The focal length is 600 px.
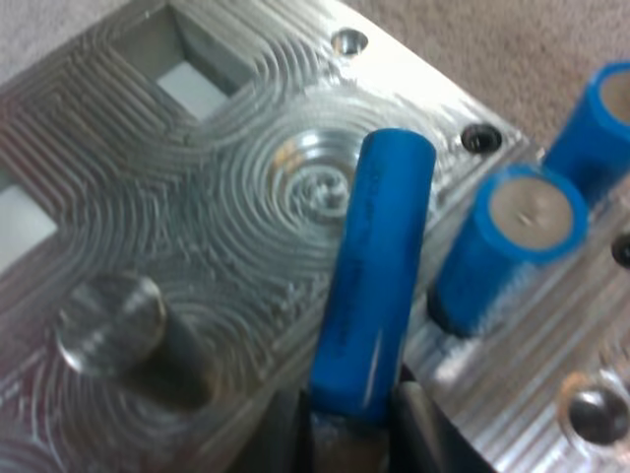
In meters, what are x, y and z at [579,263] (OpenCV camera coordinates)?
(0.059, 0.004, 0.141)

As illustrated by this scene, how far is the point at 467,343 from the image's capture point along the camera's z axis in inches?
5.26

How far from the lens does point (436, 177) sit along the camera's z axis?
15.1 centimetres

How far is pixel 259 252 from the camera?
0.14m

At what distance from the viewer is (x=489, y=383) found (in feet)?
0.43

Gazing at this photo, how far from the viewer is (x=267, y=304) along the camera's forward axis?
0.14m

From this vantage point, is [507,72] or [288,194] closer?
[288,194]

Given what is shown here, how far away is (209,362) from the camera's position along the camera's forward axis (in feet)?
0.42

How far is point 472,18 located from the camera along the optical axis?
24.9cm

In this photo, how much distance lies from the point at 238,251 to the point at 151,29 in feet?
0.26

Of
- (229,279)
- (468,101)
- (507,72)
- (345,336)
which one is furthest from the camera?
(507,72)

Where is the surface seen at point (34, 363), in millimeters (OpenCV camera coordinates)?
(-64, 26, 133)

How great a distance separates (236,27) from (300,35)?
19 mm

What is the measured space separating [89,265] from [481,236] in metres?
0.09

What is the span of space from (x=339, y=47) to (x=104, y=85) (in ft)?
0.21

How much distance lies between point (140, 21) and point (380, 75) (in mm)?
72

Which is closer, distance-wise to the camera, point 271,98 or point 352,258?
point 352,258

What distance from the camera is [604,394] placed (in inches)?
5.08

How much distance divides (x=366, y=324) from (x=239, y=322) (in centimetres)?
3.4

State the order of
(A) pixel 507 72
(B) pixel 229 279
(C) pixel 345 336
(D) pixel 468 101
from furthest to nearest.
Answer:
1. (A) pixel 507 72
2. (D) pixel 468 101
3. (B) pixel 229 279
4. (C) pixel 345 336

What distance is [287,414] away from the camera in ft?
0.27

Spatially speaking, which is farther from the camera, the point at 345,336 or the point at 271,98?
the point at 271,98

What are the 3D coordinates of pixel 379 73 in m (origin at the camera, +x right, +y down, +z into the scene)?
(0.014, -0.048, 0.165)
